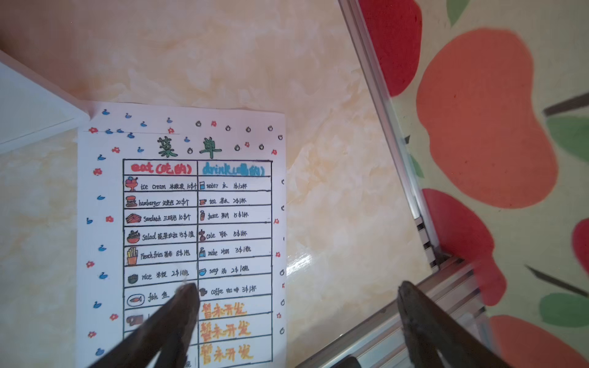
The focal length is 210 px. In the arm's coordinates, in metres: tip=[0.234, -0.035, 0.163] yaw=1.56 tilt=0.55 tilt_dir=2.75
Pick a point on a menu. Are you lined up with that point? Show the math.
Menu: at (182, 171)
Where the gripper would land: (267, 228)
Error right in the image ~ -0.096 m
Error up in the image ~ 0.062 m
Image right, in the arm's axes = (cos(yaw), sin(yaw)) = (cos(1.56), sin(1.56)) = (0.011, 1.000)
Image up, in the arm's axes = (-sin(yaw), cos(yaw)) = (-1.000, 0.011)
Move = error right * image right + error up * image up = -0.096 * (0.011, 1.000) + 0.062 * (-1.000, 0.011) = (-0.063, -0.095) m
New position = tip + move = (0.234, -0.035) + (-0.063, -0.095) = (0.171, -0.130) m
Length of the move = sqrt((-0.063)**2 + (-0.095)**2) = 0.114 m
Lined up (within 0.02 m)? 0.114 >= 0.02, so no
